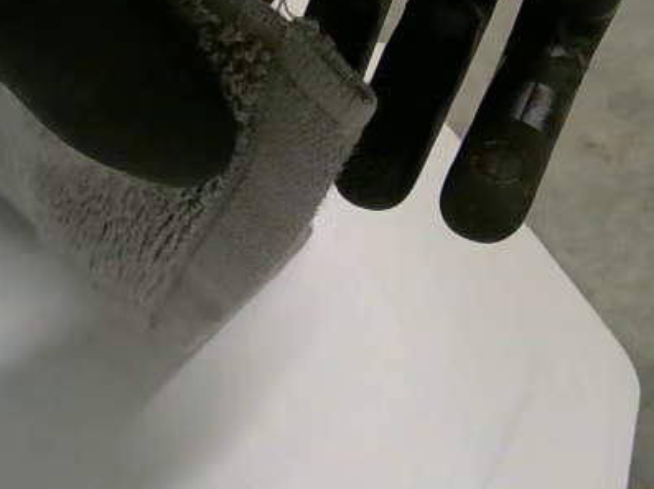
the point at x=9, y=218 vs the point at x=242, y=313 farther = the point at x=242, y=313
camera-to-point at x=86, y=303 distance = 11.9 inches
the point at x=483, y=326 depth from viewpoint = 21.9 inches
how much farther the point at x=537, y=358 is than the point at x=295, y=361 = 8.5 inches
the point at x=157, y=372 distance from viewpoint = 12.2 inches
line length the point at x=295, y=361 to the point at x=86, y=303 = 5.1 inches
